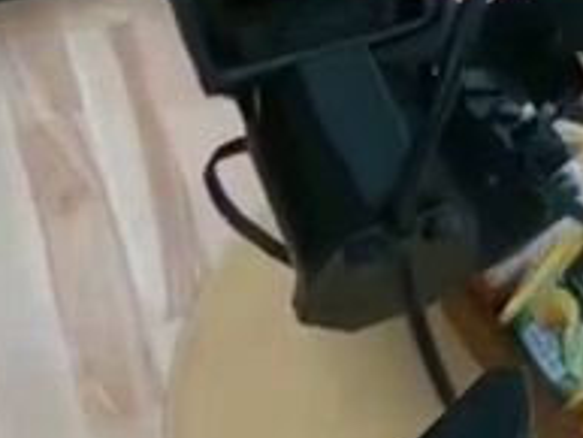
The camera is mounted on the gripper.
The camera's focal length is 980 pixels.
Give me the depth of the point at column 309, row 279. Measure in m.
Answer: 0.301 m.
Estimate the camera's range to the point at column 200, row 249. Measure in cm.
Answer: 60.3 cm.
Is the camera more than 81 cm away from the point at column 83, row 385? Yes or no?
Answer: No.
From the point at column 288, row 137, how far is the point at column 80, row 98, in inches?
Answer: 15.6 in.
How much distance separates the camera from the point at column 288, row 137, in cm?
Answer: 30.6 cm.
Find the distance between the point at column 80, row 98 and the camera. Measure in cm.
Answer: 67.6 cm.
